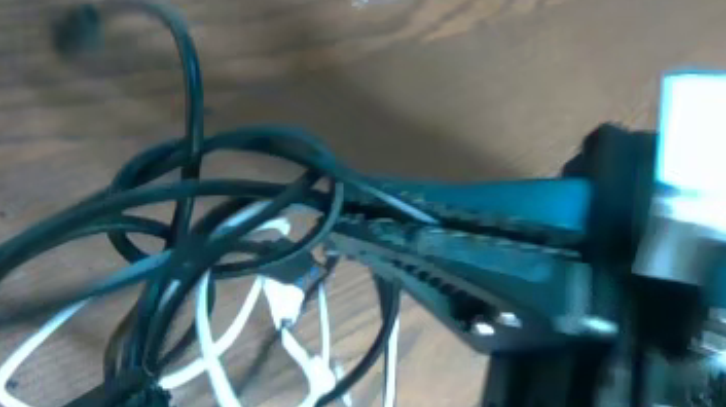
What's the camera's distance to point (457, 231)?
I'd say 193 millimetres.
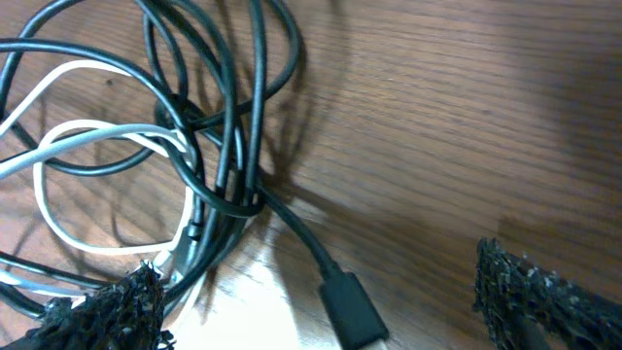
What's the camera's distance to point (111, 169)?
I'd say 161 millimetres.
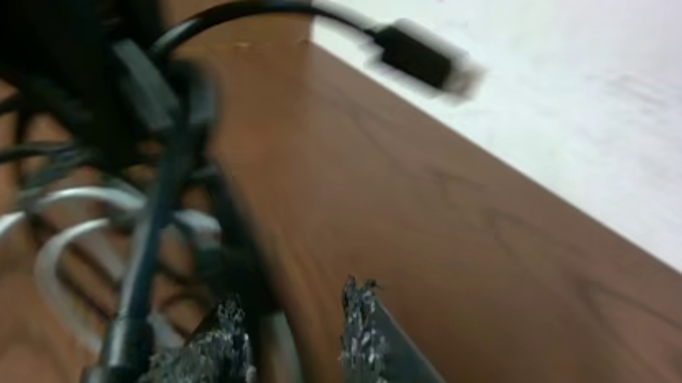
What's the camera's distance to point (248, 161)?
I'd say 630 millimetres.
